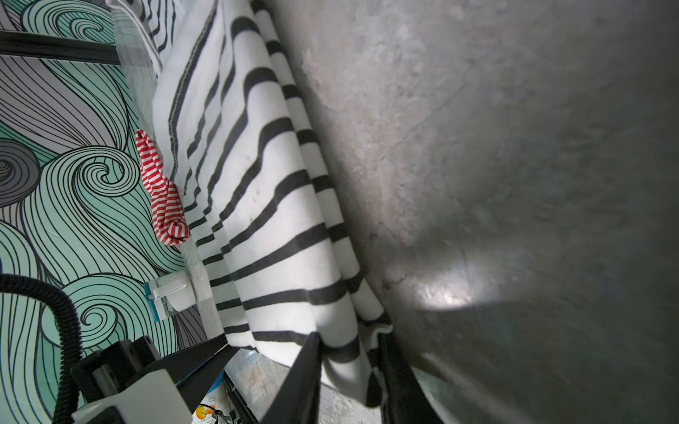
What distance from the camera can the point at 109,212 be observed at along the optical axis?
1.821 ft

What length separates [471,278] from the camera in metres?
0.064

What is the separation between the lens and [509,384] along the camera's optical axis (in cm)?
6.3

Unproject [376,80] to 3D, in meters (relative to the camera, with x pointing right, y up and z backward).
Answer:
(0.008, 0.035, -0.069)

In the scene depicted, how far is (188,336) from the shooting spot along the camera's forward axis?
2.021 feet

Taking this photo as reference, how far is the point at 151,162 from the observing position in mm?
376

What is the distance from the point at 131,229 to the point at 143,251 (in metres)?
0.056

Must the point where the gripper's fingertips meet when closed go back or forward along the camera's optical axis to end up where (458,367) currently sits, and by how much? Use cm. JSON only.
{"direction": "back", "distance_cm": 2.1}

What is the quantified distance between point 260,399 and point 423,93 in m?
0.384

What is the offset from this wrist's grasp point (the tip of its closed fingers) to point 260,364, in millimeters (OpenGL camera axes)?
(-93, -108, -165)

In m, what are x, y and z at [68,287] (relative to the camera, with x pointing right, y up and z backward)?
(-0.591, -0.156, -0.503)

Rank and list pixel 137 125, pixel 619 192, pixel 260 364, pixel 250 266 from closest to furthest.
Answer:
pixel 619 192 < pixel 250 266 < pixel 260 364 < pixel 137 125

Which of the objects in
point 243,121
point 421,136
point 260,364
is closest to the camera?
point 421,136

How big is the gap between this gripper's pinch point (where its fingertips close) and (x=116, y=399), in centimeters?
11.1

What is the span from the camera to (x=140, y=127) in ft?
1.866

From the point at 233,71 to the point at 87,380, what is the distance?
20.8 centimetres

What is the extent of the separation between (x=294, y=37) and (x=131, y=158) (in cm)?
72.4

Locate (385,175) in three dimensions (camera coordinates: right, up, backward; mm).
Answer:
(12, 10, -76)

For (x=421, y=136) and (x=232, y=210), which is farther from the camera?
(x=232, y=210)

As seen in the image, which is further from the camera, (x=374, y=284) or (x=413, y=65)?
(x=374, y=284)

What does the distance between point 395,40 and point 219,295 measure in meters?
0.202

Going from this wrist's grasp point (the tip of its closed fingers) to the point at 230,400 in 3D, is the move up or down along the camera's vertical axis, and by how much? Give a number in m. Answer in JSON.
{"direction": "down", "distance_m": 0.303}

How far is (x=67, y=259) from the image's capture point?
0.506 m

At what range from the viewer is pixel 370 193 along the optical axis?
0.269ft

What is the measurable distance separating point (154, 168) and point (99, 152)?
33.2cm

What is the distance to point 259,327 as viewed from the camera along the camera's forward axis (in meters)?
0.127
